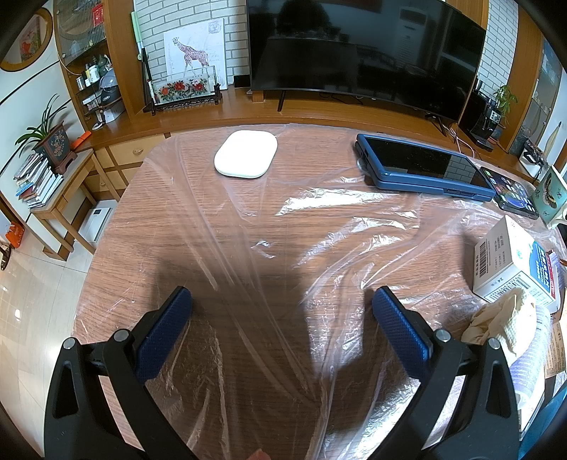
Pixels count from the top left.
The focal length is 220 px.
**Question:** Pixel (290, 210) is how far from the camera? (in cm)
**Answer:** Pixel (290, 210) sits about 14.2 cm away.

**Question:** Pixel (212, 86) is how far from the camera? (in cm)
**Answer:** Its depth is about 89.2 cm.

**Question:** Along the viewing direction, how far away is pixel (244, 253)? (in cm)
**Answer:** Roughly 12.4 cm from the viewpoint.

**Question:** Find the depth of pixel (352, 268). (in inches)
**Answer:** Roughly 4.7 in from the viewpoint.

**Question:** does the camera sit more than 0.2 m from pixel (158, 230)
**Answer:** no

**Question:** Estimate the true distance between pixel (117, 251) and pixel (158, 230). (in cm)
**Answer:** About 3.7 cm.

